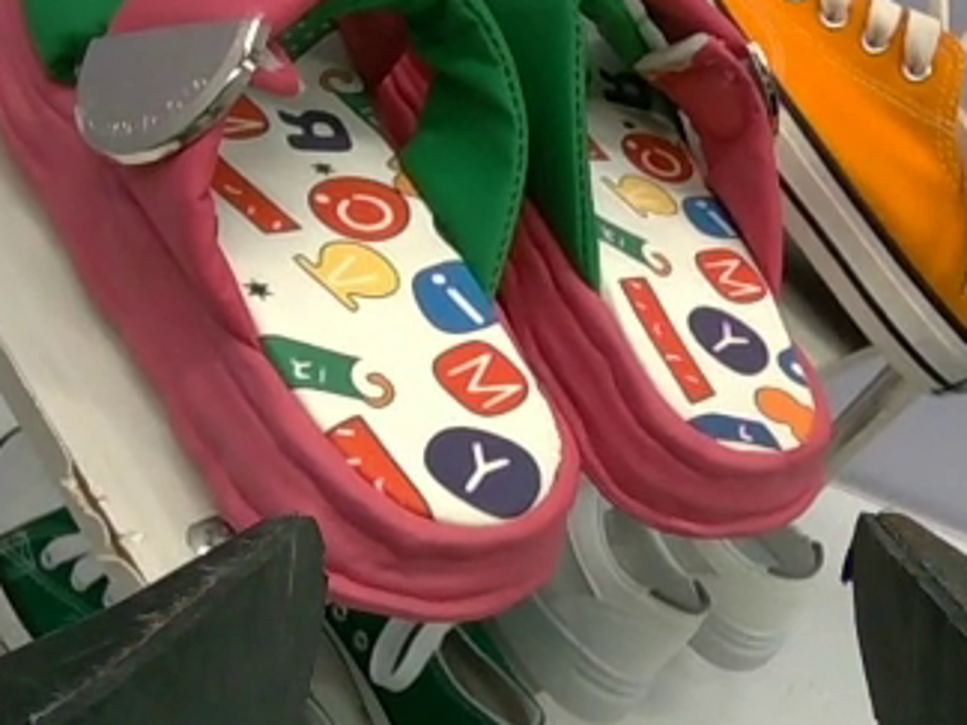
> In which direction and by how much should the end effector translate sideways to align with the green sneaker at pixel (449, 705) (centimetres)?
I'd say 7.4 cm to the left.
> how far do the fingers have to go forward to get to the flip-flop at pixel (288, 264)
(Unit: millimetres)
That'd be 113 mm.
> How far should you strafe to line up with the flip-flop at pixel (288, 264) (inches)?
About 2.9 in to the left.
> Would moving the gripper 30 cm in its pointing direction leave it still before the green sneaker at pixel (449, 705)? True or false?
False
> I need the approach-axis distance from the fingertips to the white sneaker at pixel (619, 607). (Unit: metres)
0.199 m ahead.
